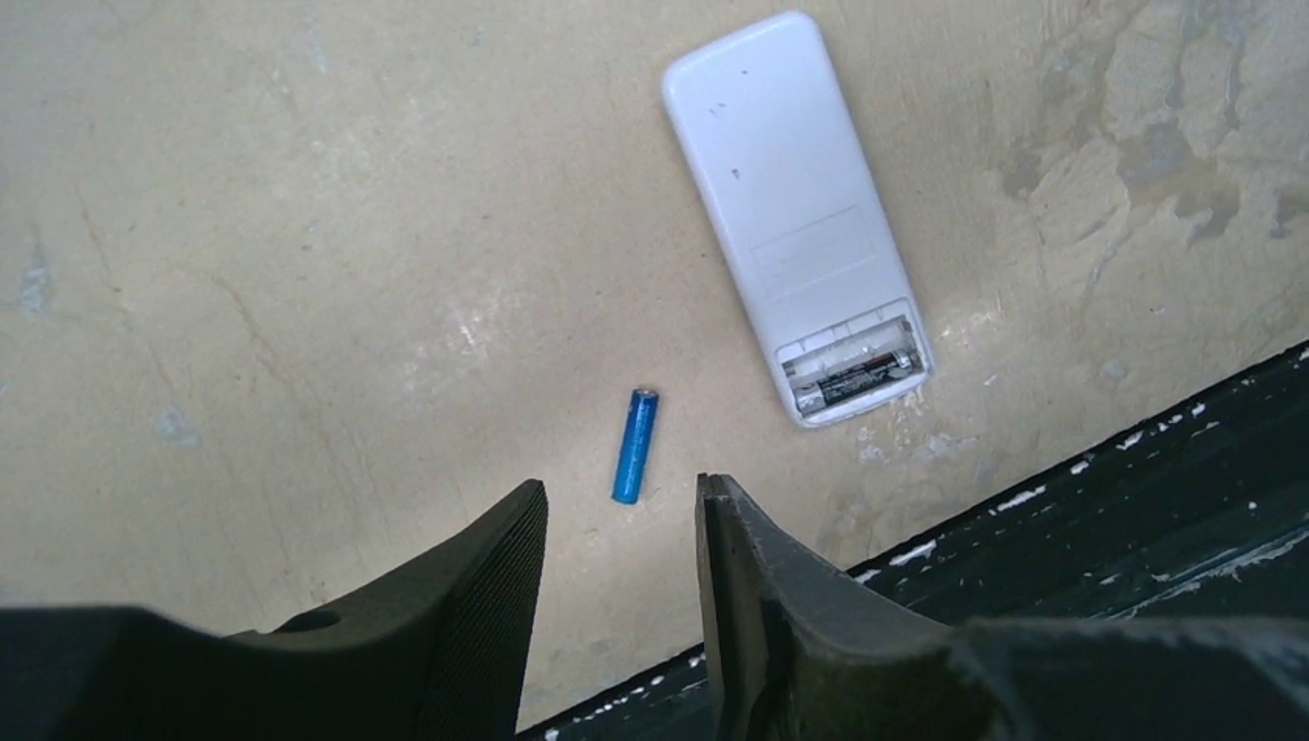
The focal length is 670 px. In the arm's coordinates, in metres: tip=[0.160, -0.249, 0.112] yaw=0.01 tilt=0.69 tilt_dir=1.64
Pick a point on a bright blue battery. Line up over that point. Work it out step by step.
Bright blue battery: pixel (642, 408)
Going straight down, the gripper lands at: (651, 405)
Gap right in the picture ≈ -0.003 m
Gap up in the picture ≈ -0.001 m
Picture right, in the arm's axes = (cos(yaw), sin(yaw)) = (cos(0.01), sin(0.01)) = (1.000, 0.010)
Picture up, in the arm's axes = (-sin(yaw), cos(yaw)) = (-0.010, 1.000)
Move = gap right × picture right + gap up × picture up = -0.003 × (1.000, 0.010) + (-0.001) × (-0.010, 1.000) = (-0.003, -0.001) m
Goal = tip + move = (0.160, -0.249) + (-0.003, -0.001) = (0.157, -0.250) m
Distance to move = √((-0.003)² + (-0.001)²) = 0.003 m
Lined up to begin with (within 0.02 m)? 0.003 < 0.02, so yes
